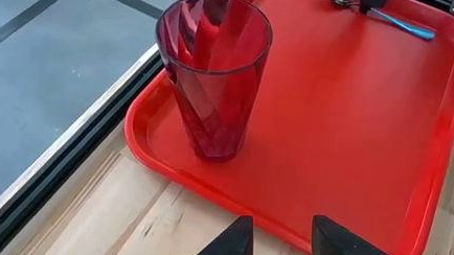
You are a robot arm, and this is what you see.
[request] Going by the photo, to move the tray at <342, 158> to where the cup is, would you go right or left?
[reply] Left
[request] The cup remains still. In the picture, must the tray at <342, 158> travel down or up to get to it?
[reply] Up
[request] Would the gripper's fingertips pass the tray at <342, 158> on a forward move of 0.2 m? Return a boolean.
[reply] False
